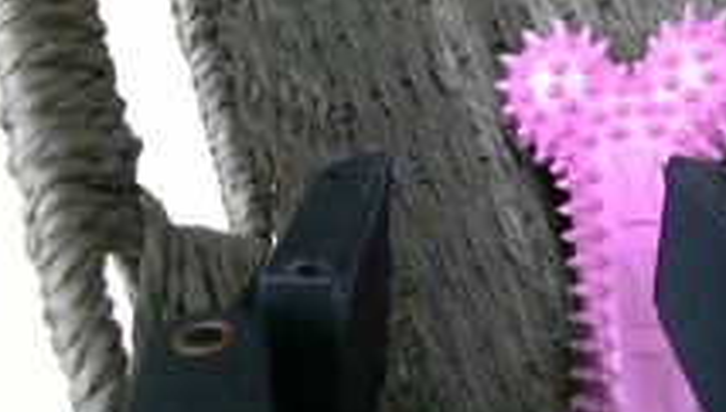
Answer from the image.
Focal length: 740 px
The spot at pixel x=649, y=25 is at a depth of 17.7 cm.
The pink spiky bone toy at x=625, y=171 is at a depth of 14.5 cm.
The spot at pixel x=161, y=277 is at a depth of 8.2 cm.
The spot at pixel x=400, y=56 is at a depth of 19.8 cm.
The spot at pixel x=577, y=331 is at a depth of 15.2 cm.
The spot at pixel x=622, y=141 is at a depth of 14.7 cm.
